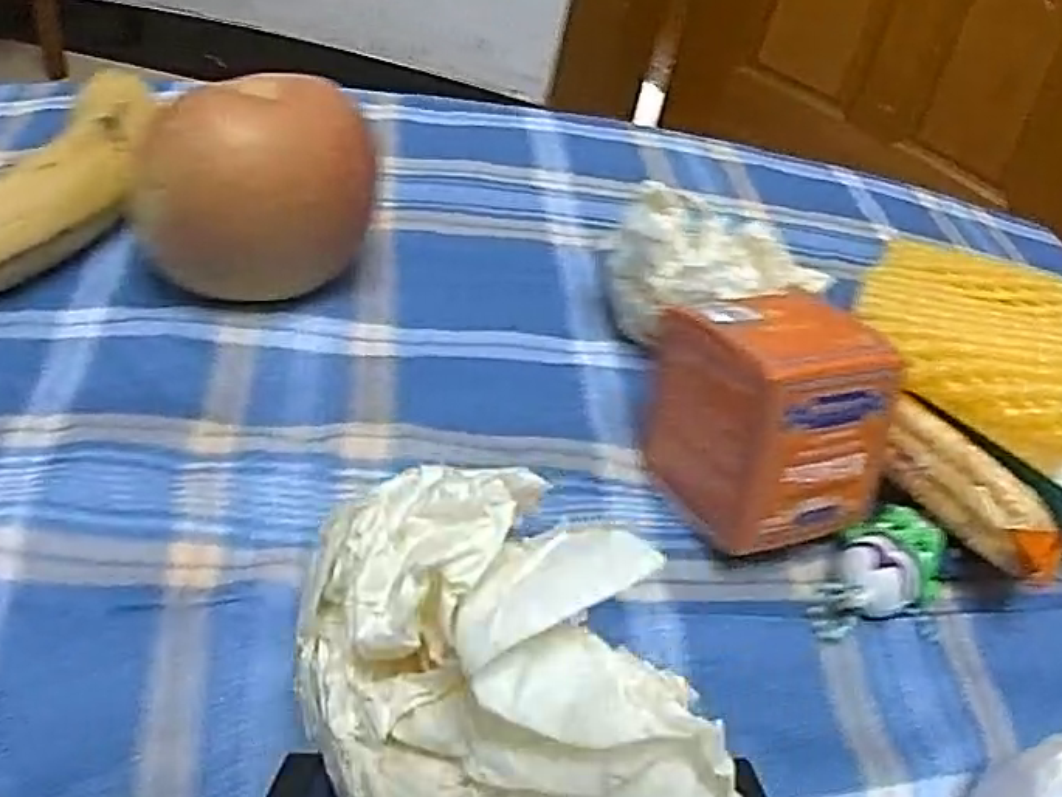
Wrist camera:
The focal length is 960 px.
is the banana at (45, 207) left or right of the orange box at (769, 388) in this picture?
left
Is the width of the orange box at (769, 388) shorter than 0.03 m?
no
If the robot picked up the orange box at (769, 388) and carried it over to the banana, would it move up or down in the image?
up
